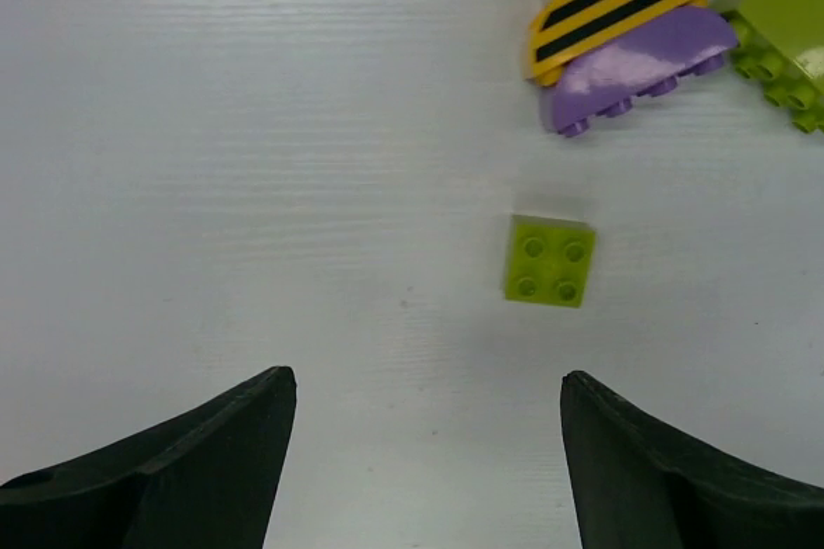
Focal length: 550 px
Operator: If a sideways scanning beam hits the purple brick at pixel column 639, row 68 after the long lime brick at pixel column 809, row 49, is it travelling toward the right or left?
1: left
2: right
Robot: 1: left
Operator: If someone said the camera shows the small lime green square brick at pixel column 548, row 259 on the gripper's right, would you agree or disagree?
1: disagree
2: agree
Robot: 2: agree
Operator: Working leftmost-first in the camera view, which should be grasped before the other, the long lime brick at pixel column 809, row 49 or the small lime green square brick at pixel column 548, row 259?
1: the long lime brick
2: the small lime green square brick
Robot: 2: the small lime green square brick
